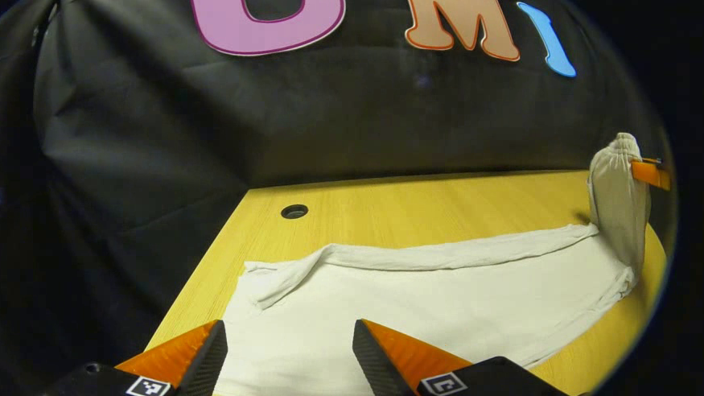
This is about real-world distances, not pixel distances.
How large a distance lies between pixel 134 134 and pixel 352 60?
443mm

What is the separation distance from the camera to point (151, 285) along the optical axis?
1.556 feet

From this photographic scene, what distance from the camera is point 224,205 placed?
527 mm

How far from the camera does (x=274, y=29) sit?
0.327m

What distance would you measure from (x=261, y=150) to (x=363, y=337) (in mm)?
451

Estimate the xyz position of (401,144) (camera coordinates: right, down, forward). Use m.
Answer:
(0.106, -0.123, 0.514)

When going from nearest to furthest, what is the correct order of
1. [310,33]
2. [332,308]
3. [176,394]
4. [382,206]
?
[176,394] → [332,308] → [310,33] → [382,206]

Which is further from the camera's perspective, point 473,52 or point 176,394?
point 473,52

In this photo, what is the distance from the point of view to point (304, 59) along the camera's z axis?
376 millimetres

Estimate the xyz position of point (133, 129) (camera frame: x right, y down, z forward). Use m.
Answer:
(-0.407, -0.167, 0.350)

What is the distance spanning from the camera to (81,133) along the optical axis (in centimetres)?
28.4

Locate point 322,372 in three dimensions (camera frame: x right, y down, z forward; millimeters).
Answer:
(-16, 175, 181)

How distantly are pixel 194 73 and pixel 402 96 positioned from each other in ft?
1.237

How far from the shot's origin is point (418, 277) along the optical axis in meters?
0.303

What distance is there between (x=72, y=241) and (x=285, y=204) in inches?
20.06

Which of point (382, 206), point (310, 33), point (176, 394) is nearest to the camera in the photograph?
point (176, 394)

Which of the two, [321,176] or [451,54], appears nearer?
[451,54]

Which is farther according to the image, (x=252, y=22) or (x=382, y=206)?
(x=382, y=206)

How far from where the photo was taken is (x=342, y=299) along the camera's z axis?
27.5 centimetres

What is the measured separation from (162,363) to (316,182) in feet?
1.750

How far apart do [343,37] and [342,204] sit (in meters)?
0.361

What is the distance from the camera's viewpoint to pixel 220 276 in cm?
32.8

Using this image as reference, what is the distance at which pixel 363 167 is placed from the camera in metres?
0.549
